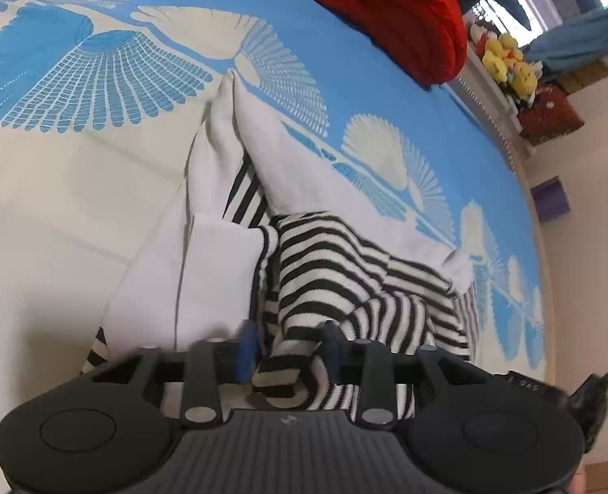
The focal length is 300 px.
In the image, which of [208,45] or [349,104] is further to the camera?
[349,104]

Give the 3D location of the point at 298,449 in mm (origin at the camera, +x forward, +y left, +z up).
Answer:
(49, 1, -39)

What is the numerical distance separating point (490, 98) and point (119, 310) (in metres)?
1.509

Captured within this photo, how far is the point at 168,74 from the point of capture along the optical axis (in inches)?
8.93

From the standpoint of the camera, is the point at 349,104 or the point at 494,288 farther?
the point at 494,288

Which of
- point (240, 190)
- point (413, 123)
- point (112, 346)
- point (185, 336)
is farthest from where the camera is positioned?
point (413, 123)

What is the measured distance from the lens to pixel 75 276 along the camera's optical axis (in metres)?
0.148

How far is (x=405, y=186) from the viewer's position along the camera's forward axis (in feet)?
1.346

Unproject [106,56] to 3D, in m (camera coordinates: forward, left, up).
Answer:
(0.190, 0.177, 0.177)

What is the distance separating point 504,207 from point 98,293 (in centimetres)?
97.8

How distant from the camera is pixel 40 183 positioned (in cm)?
14.4

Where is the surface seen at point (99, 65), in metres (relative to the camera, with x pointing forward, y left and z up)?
(0.184, 0.178, 0.163)

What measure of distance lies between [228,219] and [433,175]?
40.3 centimetres

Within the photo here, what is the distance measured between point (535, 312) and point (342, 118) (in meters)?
0.919

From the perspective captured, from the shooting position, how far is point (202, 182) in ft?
0.697

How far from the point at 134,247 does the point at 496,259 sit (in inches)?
27.46

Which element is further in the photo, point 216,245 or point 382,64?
point 382,64

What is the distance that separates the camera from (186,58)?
24.3 cm

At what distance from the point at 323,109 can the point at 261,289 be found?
9.89 inches

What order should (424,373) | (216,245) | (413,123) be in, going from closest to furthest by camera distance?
(424,373) → (216,245) → (413,123)

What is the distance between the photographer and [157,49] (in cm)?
22.3

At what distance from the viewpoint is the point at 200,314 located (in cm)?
18.1

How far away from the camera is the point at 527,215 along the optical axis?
101.1cm
